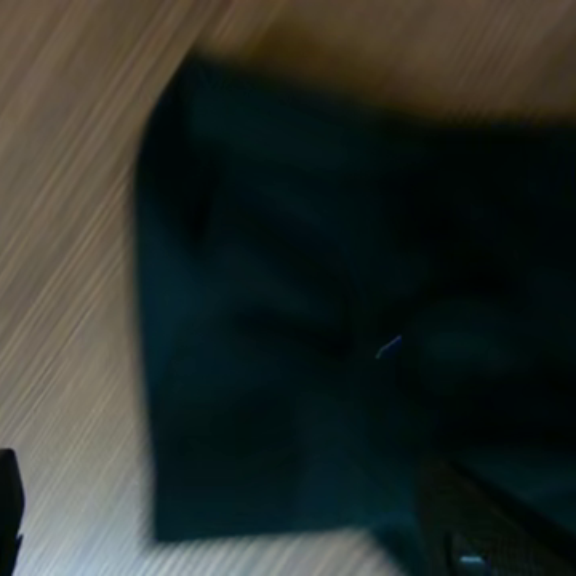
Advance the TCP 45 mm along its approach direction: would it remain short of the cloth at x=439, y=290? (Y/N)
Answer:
Y
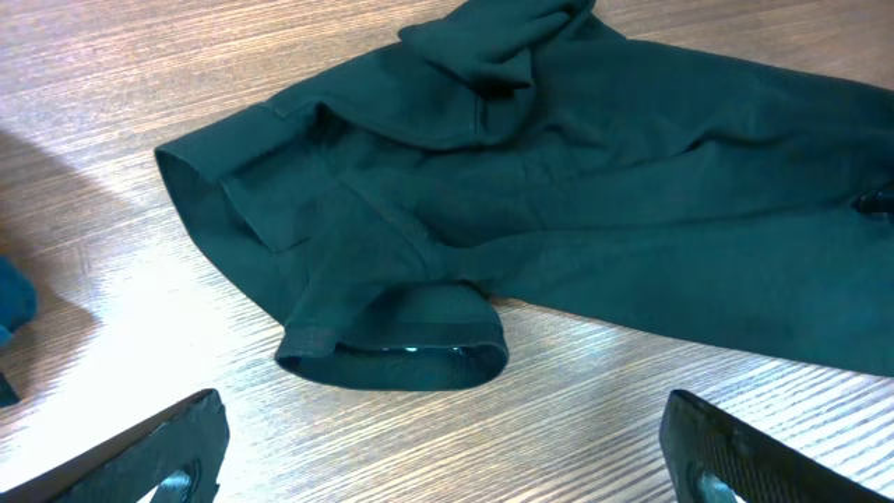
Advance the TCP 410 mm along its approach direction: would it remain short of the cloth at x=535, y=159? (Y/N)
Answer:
N
